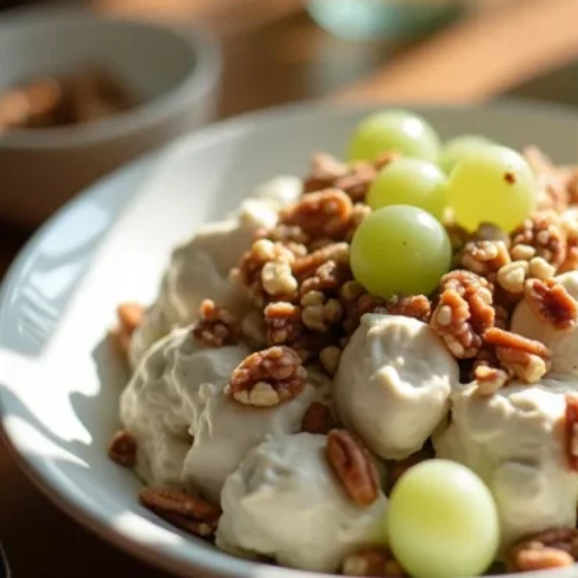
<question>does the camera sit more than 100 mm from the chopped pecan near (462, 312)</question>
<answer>yep</answer>
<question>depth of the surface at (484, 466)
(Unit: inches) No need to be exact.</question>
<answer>Depth: 13 in.</answer>
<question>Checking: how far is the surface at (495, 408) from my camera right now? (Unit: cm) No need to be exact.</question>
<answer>The camera is 33 cm from the surface at (495, 408).</answer>
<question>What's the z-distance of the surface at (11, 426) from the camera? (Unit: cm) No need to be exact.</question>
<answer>Depth: 34 cm.</answer>
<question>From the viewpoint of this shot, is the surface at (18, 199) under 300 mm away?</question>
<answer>nope</answer>
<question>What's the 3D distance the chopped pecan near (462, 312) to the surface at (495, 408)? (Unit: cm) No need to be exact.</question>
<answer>Just about 2 cm.</answer>
